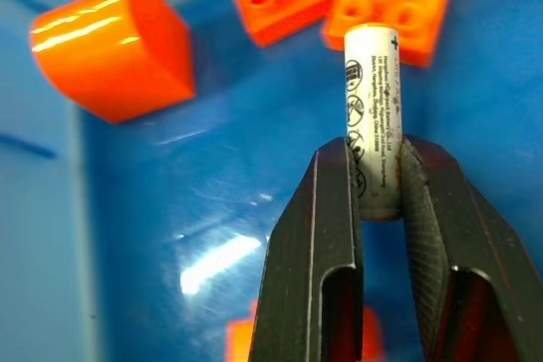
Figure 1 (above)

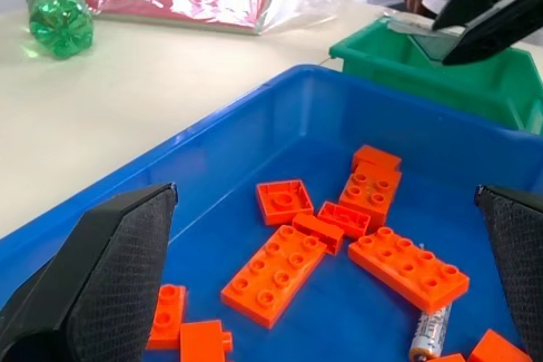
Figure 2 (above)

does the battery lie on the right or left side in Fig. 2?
right
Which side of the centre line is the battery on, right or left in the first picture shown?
right
